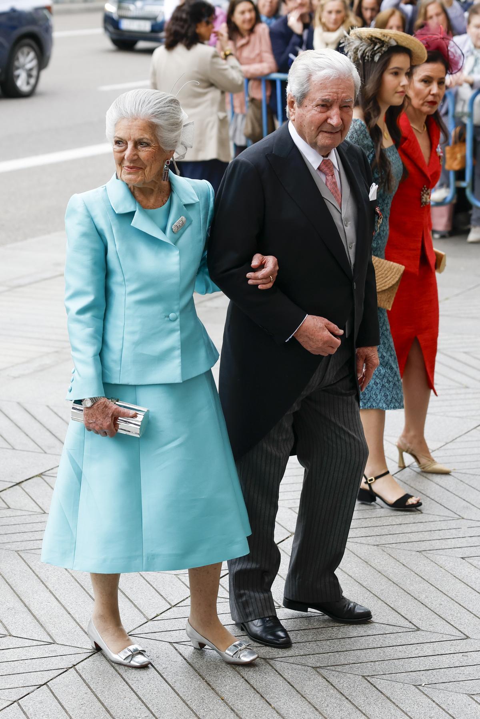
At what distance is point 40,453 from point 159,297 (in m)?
3.59

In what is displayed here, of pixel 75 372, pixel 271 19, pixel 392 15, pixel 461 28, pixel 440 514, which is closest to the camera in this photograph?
pixel 75 372

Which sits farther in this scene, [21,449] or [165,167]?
[21,449]

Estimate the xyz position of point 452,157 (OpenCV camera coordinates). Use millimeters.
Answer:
(1761, -1671, 16469)

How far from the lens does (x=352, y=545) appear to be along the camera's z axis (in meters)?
7.57

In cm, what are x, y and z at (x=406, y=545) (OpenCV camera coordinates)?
(63, 71, 756)

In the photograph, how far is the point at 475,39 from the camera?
1662 cm

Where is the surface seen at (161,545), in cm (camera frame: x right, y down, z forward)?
(-23, 53, 568)

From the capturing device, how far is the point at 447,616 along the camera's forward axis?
6582 mm

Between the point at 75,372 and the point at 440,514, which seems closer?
the point at 75,372

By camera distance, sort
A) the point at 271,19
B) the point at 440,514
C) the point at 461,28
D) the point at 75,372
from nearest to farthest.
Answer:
the point at 75,372
the point at 440,514
the point at 461,28
the point at 271,19

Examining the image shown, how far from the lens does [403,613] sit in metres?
6.66

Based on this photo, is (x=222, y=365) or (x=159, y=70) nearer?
(x=222, y=365)

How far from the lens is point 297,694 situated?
5.78 meters

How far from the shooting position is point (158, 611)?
263 inches

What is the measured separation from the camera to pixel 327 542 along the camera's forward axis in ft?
21.5

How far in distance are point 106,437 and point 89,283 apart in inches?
18.9

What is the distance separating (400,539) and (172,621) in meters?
1.40

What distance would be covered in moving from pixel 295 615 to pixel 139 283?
1.68 metres

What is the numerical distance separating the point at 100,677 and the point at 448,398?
15.4 ft

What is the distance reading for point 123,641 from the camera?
6.09 metres

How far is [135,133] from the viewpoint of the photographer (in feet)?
17.8

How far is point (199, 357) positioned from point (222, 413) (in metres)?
0.26
